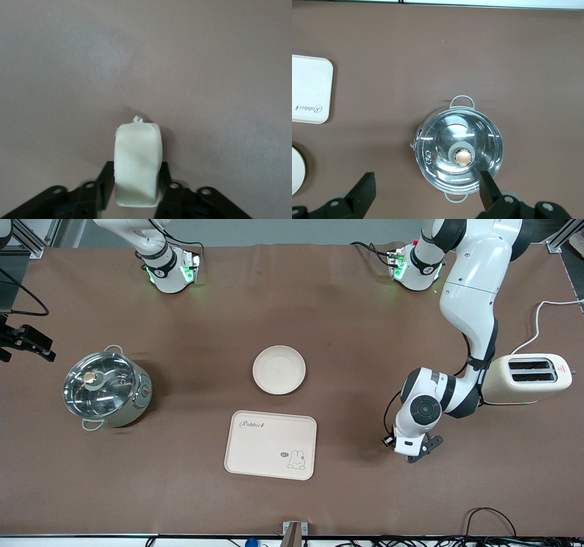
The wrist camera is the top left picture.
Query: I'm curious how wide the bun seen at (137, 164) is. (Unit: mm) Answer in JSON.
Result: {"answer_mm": 37}
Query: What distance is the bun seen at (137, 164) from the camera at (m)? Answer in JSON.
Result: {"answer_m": 0.133}
